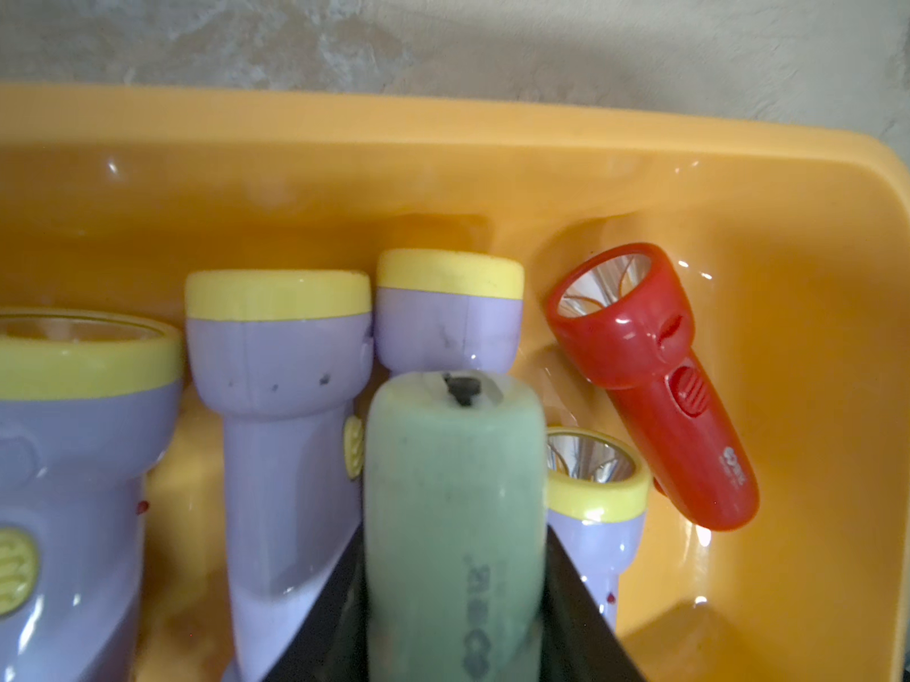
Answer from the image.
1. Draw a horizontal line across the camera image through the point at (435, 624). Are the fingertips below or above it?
above
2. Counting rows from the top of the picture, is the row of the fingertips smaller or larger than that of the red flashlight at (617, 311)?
larger
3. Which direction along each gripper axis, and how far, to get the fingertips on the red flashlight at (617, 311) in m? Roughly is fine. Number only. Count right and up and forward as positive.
[0.05, 0.04, 0.05]
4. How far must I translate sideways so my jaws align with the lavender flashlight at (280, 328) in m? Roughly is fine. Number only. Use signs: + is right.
-0.04
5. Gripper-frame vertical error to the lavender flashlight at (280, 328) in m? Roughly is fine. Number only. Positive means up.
0.05
